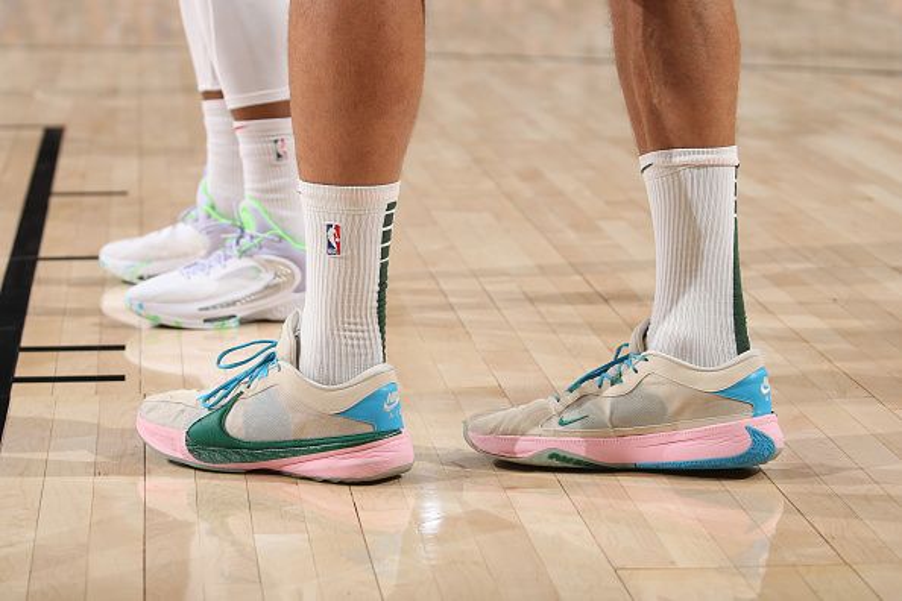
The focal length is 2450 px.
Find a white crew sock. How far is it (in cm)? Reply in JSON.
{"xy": [696, 255], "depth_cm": 249.0}
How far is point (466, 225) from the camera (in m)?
3.729
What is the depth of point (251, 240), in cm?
312.8
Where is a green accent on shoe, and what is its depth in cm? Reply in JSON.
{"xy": [255, 451], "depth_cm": 249.1}
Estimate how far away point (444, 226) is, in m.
3.712
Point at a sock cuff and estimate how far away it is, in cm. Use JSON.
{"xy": [691, 158], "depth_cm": 246.9}
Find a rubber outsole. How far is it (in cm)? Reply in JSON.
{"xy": [643, 448], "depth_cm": 250.6}
